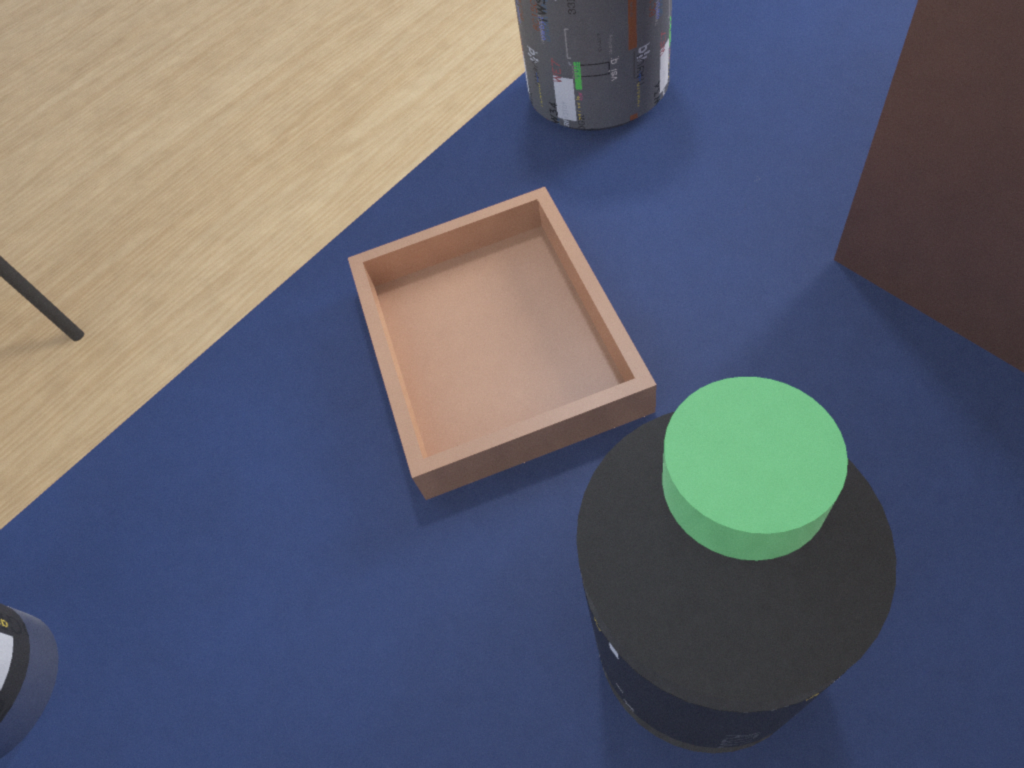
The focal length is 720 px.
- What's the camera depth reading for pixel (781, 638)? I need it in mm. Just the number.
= 135
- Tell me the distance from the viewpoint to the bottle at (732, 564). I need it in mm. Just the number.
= 130
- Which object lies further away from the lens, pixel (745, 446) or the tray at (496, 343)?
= tray at (496, 343)
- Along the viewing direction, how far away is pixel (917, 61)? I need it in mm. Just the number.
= 227
